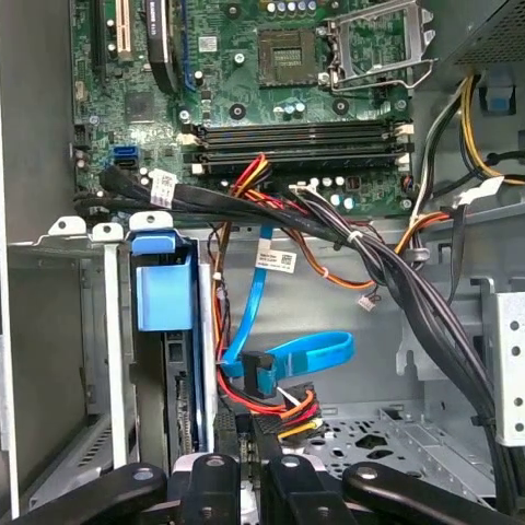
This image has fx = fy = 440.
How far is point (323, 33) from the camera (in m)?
0.31
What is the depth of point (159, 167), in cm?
31.5
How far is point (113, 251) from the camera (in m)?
0.18
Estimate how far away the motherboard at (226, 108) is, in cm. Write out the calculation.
Real size: about 24.3 cm
Edges: (74, 108), (409, 108)
Size in the image = 409 - 74 = 335 px
Distance from the camera = focal length * real size / size in the image = 440 * 24.3 / 335 = 31.9 cm
